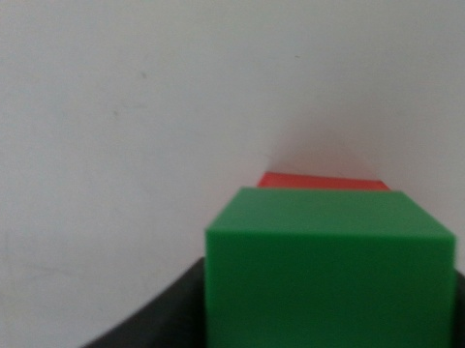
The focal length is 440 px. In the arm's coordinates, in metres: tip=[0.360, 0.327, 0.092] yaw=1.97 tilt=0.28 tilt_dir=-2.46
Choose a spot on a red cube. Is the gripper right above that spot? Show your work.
Red cube: pixel (322, 182)
Going straight down, the gripper lands at: (319, 290)
Error right in the image ≈ -0.001 m
Error up in the image ≈ 0.022 m
Image right, in the arm's axes = (cos(yaw), sin(yaw)) = (cos(1.97), sin(1.97)) = (-0.389, 0.921)
Image up, in the arm's axes = (-sin(yaw), cos(yaw)) = (-0.921, -0.389)
Move = error right * image right + error up * image up = -0.001 * (-0.389, 0.921) + 0.022 * (-0.921, -0.389) = (-0.020, -0.009) m
New position = tip + move = (0.360, 0.327) + (-0.020, -0.009) = (0.340, 0.318) m
Distance to move = sqrt((-0.020)^2 + (-0.009)^2) = 0.022 m
Lined up (within 0.02 m)? 0.022 >= 0.02, so no
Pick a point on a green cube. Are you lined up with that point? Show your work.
Green cube: pixel (329, 281)
Going straight down, the gripper lands at: (319, 290)
Error right in the image ≈ 0.002 m
Error up in the image ≈ 0.011 m
Image right, in the arm's axes = (cos(yaw), sin(yaw)) = (cos(1.97), sin(1.97)) = (-0.389, 0.921)
Image up, in the arm's axes = (-sin(yaw), cos(yaw)) = (-0.921, -0.389)
Move = error right * image right + error up * image up = 0.002 * (-0.389, 0.921) + 0.011 * (-0.921, -0.389) = (-0.011, -0.002) m
New position = tip + move = (0.360, 0.327) + (-0.011, -0.002) = (0.349, 0.325) m
Distance to move = sqrt((-0.011)^2 + (-0.002)^2) = 0.011 m
Lined up (within 0.02 m)? 0.011 < 0.02, so yes
